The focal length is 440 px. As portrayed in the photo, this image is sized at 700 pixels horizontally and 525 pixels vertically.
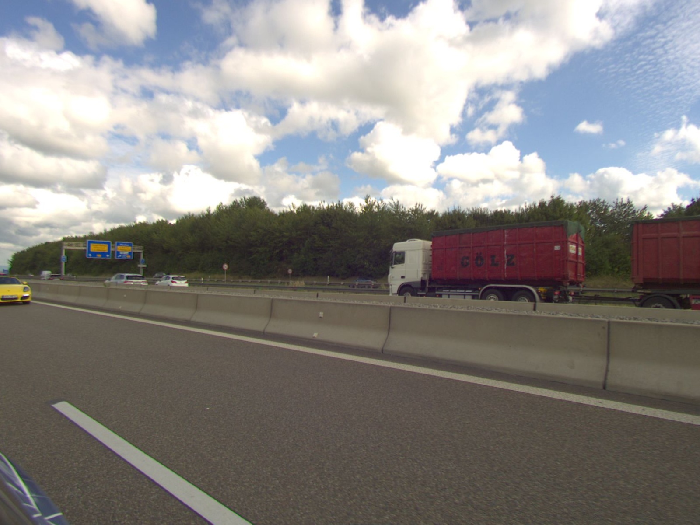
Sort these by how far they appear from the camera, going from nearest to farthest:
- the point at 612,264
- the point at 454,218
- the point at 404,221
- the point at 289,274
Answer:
the point at 612,264
the point at 454,218
the point at 404,221
the point at 289,274

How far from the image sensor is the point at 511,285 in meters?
19.6

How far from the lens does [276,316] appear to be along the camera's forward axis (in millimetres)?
9909

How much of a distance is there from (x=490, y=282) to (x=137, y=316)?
48.7 ft

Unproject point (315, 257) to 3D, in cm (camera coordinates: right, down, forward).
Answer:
(-559, -88, 7162)

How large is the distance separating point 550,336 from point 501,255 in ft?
47.0

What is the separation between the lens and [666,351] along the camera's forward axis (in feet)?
16.1

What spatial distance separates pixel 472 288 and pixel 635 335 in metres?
15.6

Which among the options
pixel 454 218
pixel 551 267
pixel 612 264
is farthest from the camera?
pixel 454 218

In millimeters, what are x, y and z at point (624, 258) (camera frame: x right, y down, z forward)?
(10976, -155, 17079)

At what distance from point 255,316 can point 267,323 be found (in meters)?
0.56

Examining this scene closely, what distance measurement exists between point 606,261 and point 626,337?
43.2 ft

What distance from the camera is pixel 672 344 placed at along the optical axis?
16.1ft

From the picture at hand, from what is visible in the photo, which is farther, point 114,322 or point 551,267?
point 551,267

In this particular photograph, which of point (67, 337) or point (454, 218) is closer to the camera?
point (67, 337)

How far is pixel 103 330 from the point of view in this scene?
11.5 metres

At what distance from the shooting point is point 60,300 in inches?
836

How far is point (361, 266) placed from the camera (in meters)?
63.0

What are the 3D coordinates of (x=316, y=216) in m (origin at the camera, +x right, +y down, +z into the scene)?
(-5.84, -7.89, 77.83)

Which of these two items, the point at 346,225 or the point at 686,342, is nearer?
the point at 686,342

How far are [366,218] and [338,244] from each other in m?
6.71

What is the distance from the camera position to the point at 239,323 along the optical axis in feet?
35.3

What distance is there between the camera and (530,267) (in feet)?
60.9
